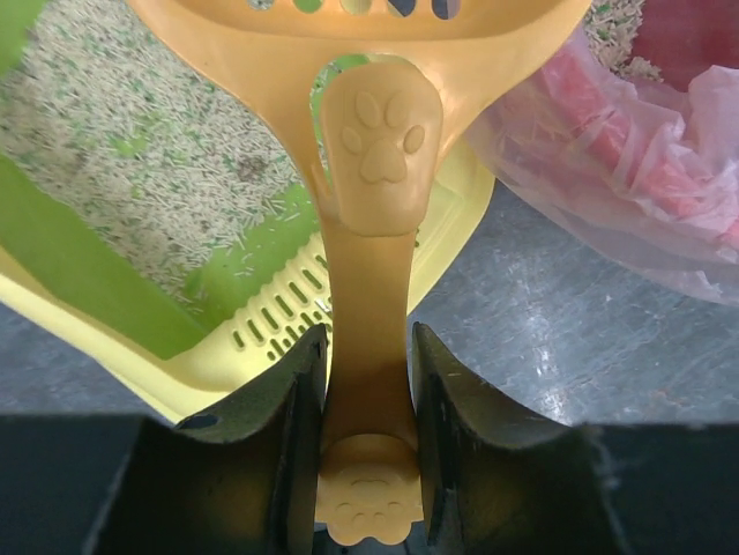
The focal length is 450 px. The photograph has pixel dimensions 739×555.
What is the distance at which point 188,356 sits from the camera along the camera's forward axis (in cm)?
28.5

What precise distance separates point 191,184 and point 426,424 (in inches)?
12.04

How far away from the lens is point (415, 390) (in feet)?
0.454

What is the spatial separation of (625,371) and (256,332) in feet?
0.945

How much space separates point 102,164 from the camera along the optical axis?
356 millimetres

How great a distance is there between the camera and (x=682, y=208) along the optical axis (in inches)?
5.47

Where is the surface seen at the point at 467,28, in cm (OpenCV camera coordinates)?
(1.7, -4.8, 8.6)

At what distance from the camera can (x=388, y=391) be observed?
11.7 centimetres

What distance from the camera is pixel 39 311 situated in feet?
0.797

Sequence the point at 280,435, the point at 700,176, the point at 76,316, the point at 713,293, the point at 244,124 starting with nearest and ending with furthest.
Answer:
the point at 280,435, the point at 700,176, the point at 713,293, the point at 76,316, the point at 244,124

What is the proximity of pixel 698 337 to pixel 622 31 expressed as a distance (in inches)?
9.37

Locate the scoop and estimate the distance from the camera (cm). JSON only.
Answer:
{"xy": [375, 162], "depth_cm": 8.8}

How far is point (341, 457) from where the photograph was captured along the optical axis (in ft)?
0.376

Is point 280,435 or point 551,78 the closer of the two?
point 280,435

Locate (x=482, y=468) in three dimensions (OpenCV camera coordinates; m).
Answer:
(0.014, 0.026, 0.062)

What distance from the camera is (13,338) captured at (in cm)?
37.7

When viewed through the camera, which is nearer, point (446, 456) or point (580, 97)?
point (446, 456)

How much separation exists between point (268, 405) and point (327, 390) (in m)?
0.039
